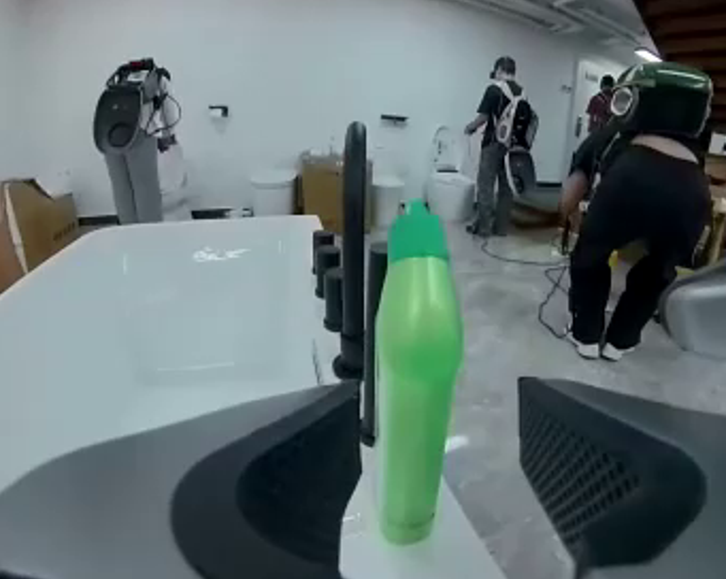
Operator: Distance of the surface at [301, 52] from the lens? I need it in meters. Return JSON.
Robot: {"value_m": 2.587}
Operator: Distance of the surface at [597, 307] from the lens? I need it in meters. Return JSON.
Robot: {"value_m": 1.078}
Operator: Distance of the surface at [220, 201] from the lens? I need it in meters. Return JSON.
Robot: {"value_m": 3.090}
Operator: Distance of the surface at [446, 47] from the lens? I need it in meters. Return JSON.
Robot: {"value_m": 2.744}
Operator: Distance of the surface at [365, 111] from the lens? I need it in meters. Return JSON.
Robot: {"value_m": 2.951}
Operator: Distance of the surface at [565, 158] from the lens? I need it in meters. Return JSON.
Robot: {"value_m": 3.600}
